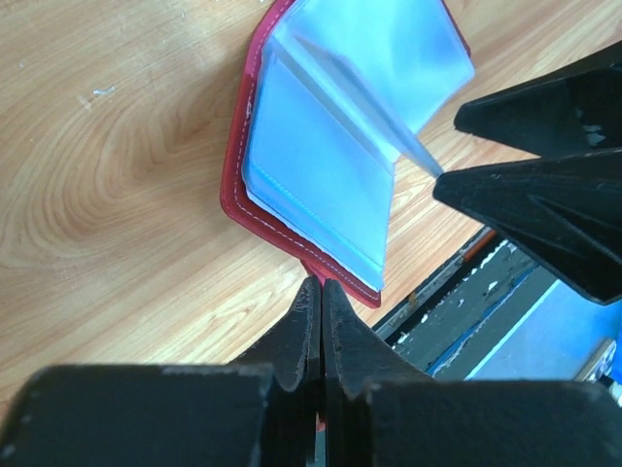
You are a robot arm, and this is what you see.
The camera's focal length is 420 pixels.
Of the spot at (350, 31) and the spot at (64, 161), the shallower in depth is the spot at (64, 161).
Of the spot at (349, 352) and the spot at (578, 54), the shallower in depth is the spot at (349, 352).
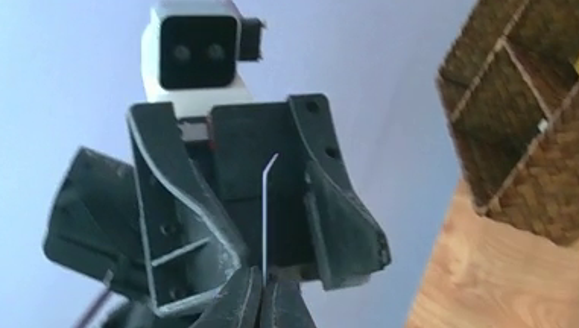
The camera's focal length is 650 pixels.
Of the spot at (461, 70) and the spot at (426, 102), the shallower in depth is the spot at (461, 70).
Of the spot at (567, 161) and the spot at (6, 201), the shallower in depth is the spot at (567, 161).
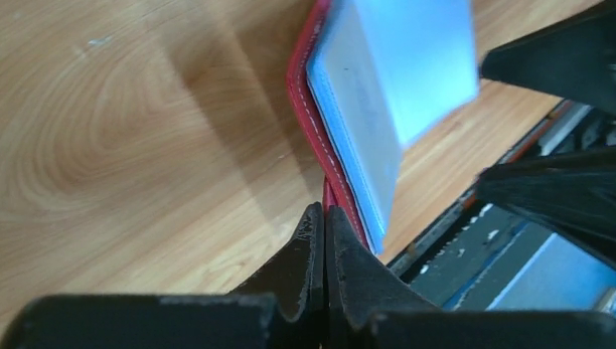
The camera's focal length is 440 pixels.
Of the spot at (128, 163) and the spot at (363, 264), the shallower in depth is the spot at (363, 264).
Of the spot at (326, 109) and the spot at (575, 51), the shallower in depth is the spot at (326, 109).
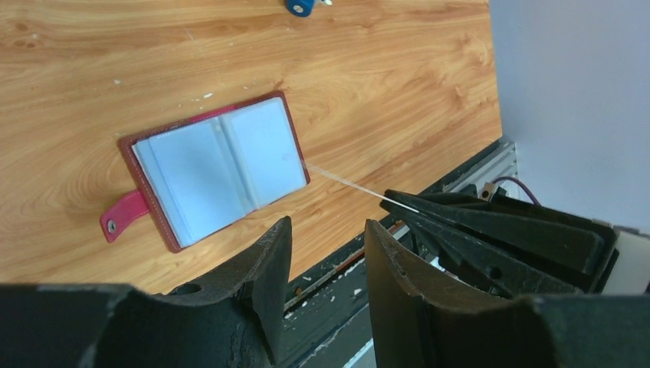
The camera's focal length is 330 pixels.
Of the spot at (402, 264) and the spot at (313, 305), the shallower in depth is the spot at (402, 264).
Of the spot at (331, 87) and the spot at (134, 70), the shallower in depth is the spot at (134, 70).
